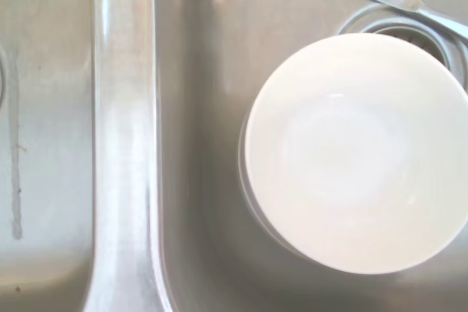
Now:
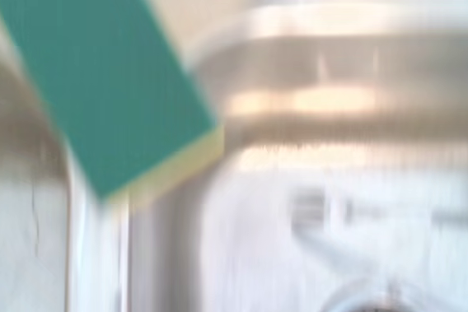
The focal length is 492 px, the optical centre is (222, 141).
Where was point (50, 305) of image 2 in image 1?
[76, 26]
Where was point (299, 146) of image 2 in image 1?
out of view
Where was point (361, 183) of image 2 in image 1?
out of view
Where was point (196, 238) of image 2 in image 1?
out of view
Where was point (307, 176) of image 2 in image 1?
out of view
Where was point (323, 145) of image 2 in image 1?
out of view
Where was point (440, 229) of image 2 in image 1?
out of view
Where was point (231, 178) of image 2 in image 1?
out of view
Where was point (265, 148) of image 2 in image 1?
out of view
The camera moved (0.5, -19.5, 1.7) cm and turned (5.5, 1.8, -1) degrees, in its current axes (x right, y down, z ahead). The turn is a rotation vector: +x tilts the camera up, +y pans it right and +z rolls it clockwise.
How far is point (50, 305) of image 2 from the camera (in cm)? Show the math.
Match in image 1: (76, 26)
Lens distortion: small
Without the rotation = (76, 26) rotated by (-5.5, -1.8, 1) degrees = (63, 71)
Disparity in y = 71 - 305 = -234 px
Pixels from centre = 71 - 141 = -70 px
Depth = (focal length × move down - pixels from centre × move ahead) / disparity = (492 × (-19.5) - (-70) × 1.7) / (-234) = (-9594 - (-119)) / (-234) = -9475 / (-234) = 40.5 cm
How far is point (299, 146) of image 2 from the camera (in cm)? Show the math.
Match in image 1: out of view, so can't triangulate
Estimated depth ≈ 43.8 cm
